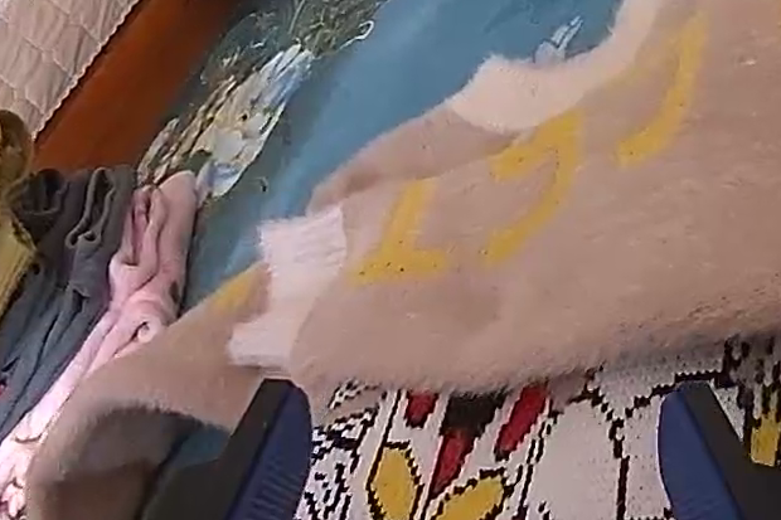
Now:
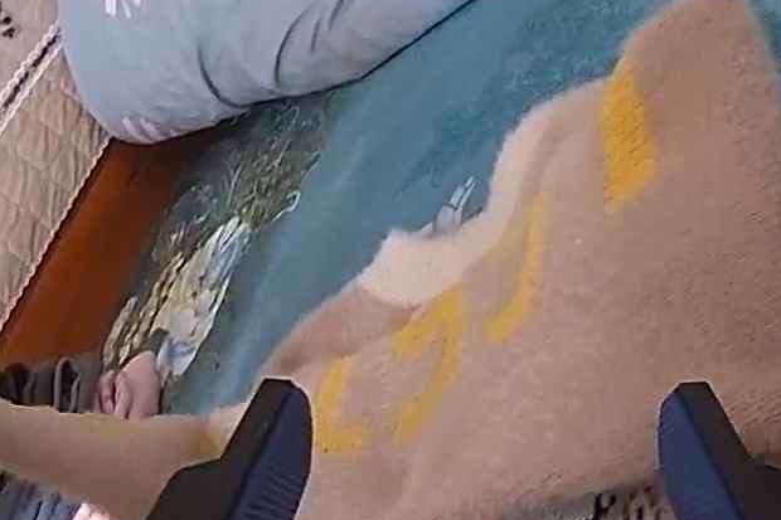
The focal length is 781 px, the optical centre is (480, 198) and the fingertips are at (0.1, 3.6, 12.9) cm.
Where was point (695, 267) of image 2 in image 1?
out of view
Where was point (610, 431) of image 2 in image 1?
[777, 265]
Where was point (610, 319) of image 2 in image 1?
out of view
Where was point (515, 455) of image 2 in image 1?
[657, 283]
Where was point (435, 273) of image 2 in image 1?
[541, 100]
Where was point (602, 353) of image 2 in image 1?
[772, 181]
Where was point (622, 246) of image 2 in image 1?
out of view
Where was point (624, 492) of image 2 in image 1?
[761, 344]
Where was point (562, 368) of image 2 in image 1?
[721, 193]
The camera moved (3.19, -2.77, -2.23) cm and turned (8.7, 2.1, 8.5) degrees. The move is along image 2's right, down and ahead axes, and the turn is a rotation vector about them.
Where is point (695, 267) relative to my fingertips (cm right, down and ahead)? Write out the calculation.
In image 1: out of view, so can't triangulate
Depth by eye: about 19.4 cm
Right of the camera: about 5.5 cm
Down from the camera: about 1.8 cm
Offset = (right, down, depth) - fingertips = (5.5, 1.8, 19.4) - (0.1, 3.6, 12.9) = (5.4, -1.8, 6.5) cm
Between the fingers? no
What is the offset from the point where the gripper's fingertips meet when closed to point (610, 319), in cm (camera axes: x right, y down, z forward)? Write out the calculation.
In image 1: out of view, so can't triangulate
Depth by eye: about 20.6 cm
Right of the camera = (x - centre x) * depth / focal length = (610 - 480) * 20.6 / 781 = 3.4 cm
Down from the camera = (y - centre y) * depth / focal length = (319 - 198) * 20.6 / 781 = 3.2 cm
Offset = (right, down, depth) - fingertips = (3.4, 3.2, 20.6) - (0.1, 3.6, 12.9) = (3.3, -0.4, 7.7) cm
Between the fingers? no
